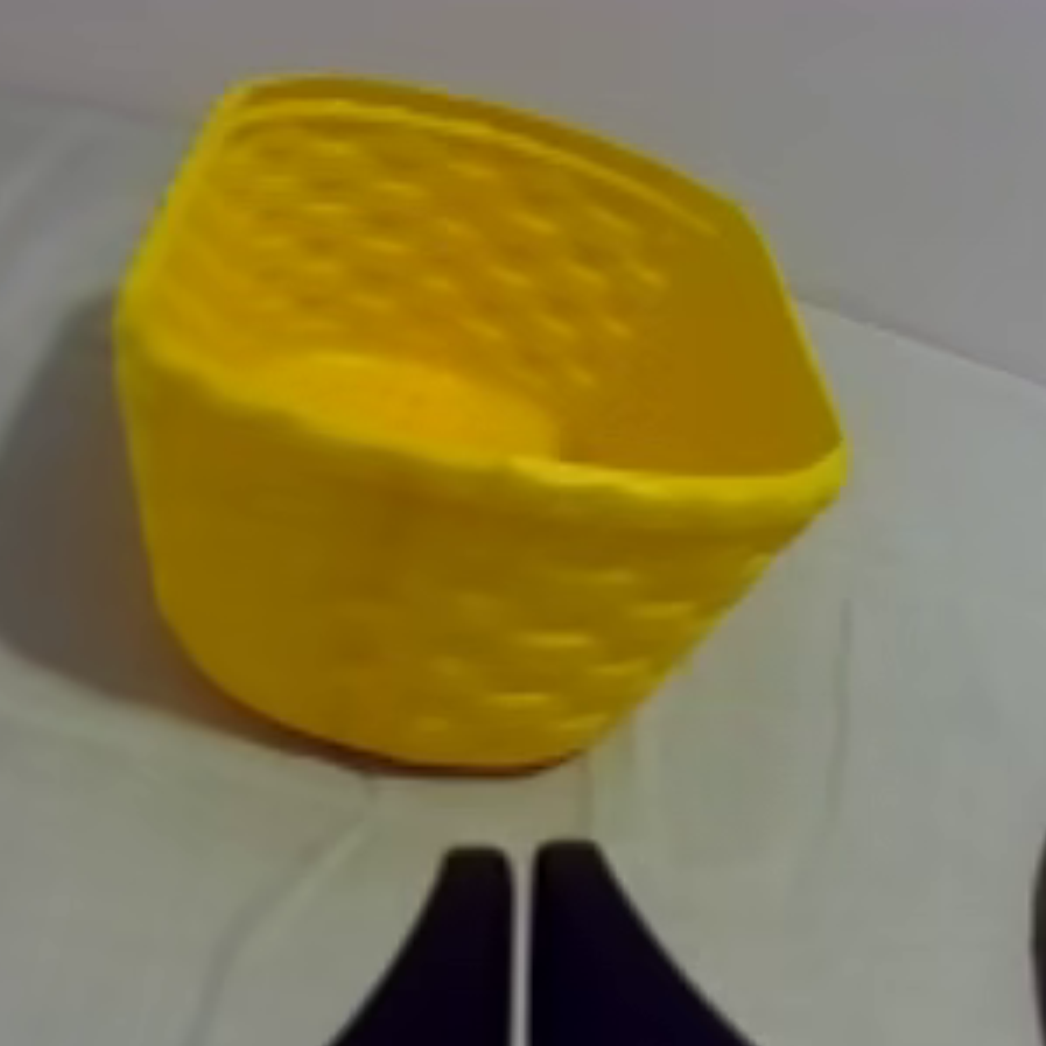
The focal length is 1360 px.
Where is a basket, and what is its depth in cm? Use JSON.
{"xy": [327, 355], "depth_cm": 52.1}
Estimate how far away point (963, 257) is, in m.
0.706
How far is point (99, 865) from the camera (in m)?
0.340
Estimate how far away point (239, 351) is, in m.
0.488
